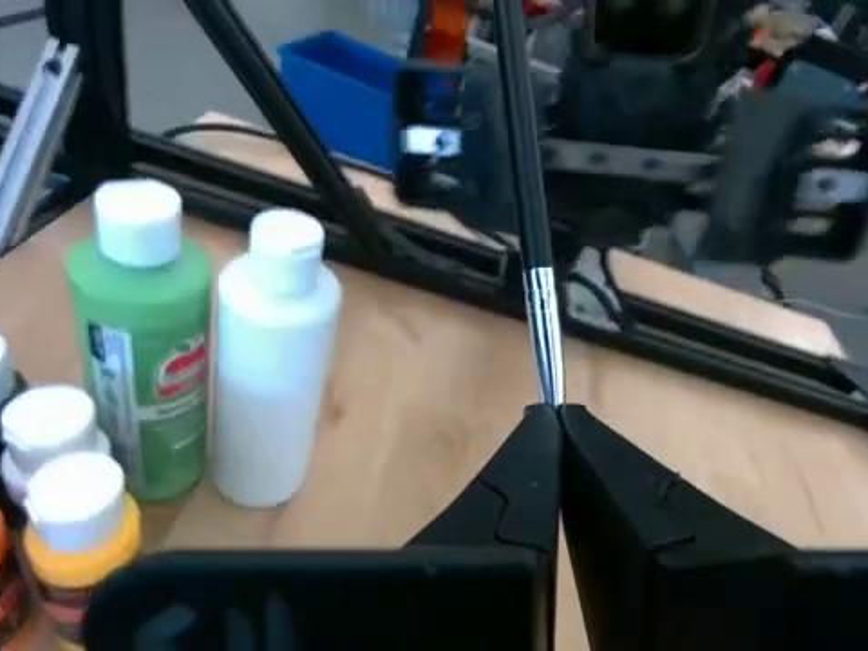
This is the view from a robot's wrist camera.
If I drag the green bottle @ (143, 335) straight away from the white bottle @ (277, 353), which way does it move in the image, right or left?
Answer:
Left.
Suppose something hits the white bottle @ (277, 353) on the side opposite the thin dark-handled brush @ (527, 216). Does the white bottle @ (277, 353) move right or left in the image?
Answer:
Right.
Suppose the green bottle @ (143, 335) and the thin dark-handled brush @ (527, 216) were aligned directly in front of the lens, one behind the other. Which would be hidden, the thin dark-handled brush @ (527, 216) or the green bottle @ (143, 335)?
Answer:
The green bottle.
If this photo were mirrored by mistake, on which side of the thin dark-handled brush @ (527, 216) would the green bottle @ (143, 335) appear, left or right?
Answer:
Right.
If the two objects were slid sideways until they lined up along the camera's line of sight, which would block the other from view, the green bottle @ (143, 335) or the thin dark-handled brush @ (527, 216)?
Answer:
The thin dark-handled brush.
